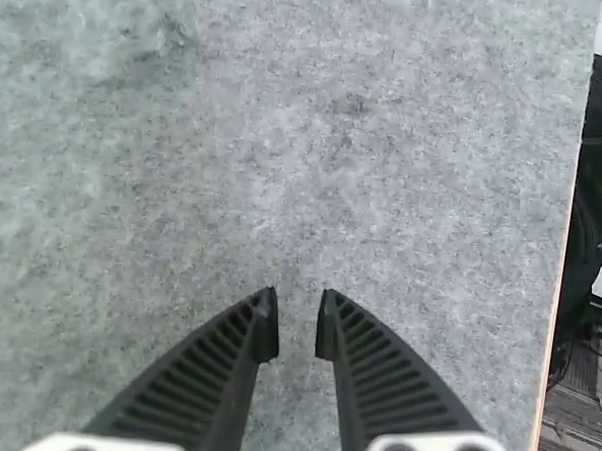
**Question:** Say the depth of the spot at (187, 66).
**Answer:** 185 millimeters

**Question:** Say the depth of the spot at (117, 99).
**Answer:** 176 millimeters

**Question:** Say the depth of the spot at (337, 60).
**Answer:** 197 millimeters

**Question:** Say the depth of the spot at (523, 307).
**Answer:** 168 millimeters

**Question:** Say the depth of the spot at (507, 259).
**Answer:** 174 millimeters

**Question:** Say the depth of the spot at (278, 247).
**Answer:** 164 millimeters

